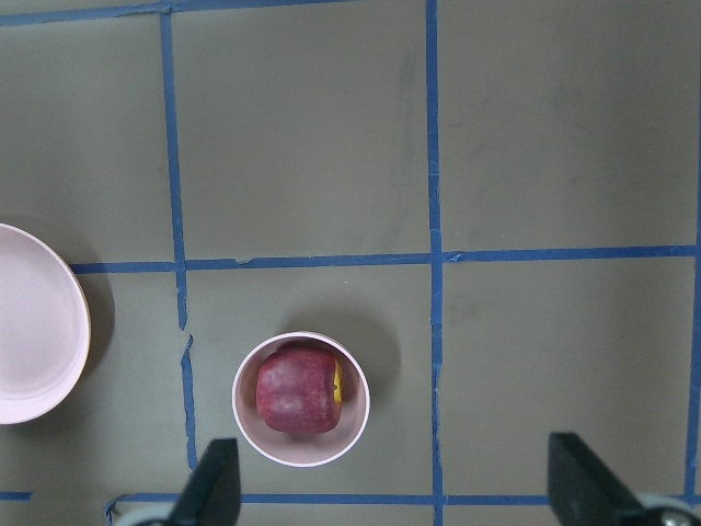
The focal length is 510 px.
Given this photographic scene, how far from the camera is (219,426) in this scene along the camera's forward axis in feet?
1.658

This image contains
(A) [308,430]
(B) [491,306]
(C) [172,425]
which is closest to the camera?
(A) [308,430]

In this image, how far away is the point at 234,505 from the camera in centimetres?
14.1

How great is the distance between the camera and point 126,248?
48.9 centimetres

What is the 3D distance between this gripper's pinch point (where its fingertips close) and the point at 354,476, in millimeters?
373

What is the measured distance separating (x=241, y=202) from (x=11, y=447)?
0.352m

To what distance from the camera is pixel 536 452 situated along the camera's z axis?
48.4cm

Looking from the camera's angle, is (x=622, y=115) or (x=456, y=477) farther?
(x=456, y=477)

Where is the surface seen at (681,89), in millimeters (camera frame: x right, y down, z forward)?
(287, -153, 440)

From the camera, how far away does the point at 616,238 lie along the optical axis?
457 mm

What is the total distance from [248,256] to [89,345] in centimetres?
18.4

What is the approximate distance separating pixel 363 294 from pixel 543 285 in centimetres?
16.6

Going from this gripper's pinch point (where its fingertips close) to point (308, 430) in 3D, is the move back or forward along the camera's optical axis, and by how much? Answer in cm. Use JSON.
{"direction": "forward", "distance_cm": 27.8}

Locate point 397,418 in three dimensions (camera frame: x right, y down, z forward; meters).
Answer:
(0.043, 0.148, 0.491)

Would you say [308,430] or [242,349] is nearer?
[308,430]

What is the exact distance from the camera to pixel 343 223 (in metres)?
0.473

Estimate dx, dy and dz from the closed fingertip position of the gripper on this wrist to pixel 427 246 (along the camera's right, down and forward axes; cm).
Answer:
(5.8, -7.5, 30.9)

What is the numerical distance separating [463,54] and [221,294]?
12.30 inches

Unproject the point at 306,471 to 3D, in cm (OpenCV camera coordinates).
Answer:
(-4.6, 20.6, 50.5)

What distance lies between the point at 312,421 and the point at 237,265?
0.161 meters

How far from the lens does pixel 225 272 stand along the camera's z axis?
1.594 feet

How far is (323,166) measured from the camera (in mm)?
468

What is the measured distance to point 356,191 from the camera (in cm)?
46.9

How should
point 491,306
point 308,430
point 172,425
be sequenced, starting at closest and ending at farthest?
1. point 308,430
2. point 491,306
3. point 172,425

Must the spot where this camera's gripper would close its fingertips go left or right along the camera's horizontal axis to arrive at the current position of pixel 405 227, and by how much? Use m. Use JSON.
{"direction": "right", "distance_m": 0.037}

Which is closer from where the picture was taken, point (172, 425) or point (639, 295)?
point (639, 295)

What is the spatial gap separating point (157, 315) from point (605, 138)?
44.5cm
